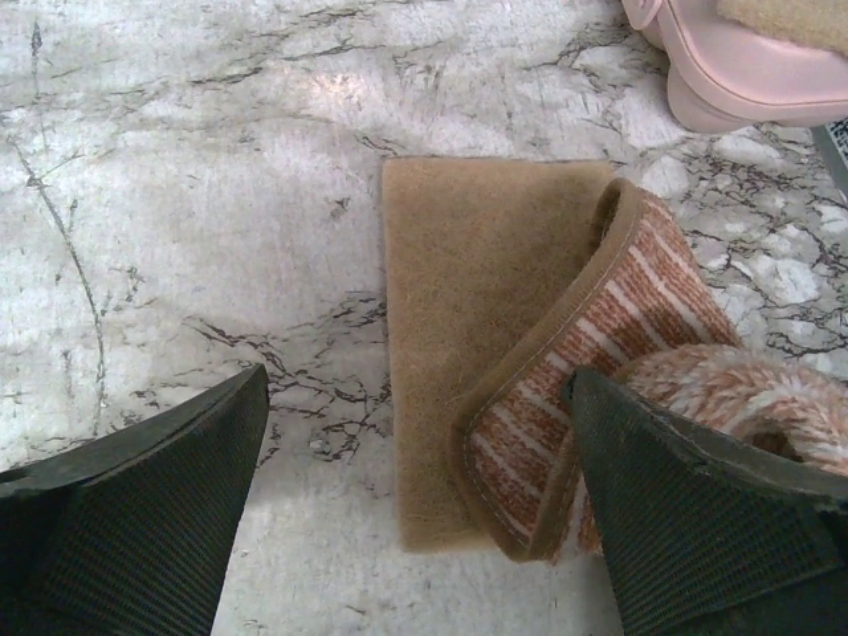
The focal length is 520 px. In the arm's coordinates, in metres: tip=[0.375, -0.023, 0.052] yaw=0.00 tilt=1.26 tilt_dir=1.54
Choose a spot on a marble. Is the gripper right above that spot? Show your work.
Marble: pixel (195, 146)
Going straight down, the gripper lands at: (399, 413)
Offset right in the image ≈ -0.086 m
Offset up in the image ≈ 0.107 m
Image right, in the arm's axes = (cos(yaw), sin(yaw)) = (cos(0.00), sin(0.00)) = (1.000, 0.000)
Image up, in the arm's axes = (-sin(yaw), cos(yaw)) = (0.000, 1.000)
Move = offset right × image right + offset up × image up = -0.086 × (1.000, 0.000) + 0.107 × (0.000, 1.000) = (-0.086, 0.107) m
Target = tip + move = (0.375, -0.023) + (-0.086, 0.107) = (0.289, 0.084) m
Length of the move = √((-0.086)² + 0.107²) = 0.137 m
Lined up (within 0.02 m)? 0.137 ≥ 0.02, so no
